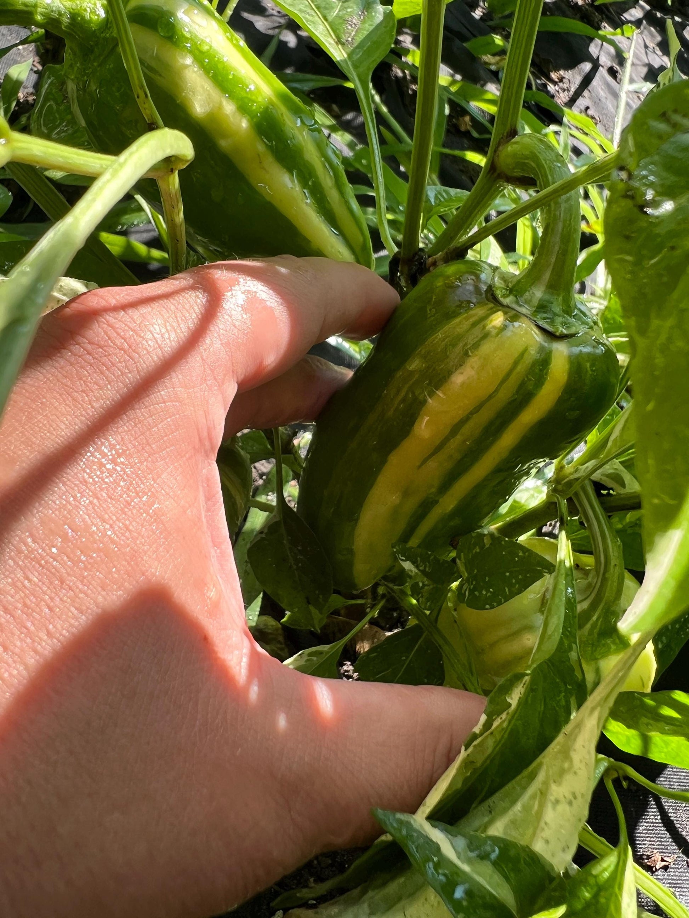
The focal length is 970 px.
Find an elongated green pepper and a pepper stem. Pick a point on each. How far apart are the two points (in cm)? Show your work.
Elongated green pepper: at (460, 398), depth ≈ 19.2 cm
Pepper stem: at (554, 241), depth ≈ 19.1 cm
Offset in the image plane ≈ 3.6 cm
Depth offset = 19.2 − 19.1 = 0.1 cm
Distance = √(offset in the image plane² + depth offset²) = √(3.6² + 0.1²) = 3.6 cm
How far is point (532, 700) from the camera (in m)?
0.139
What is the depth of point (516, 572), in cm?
18.8
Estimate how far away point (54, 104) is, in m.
0.215
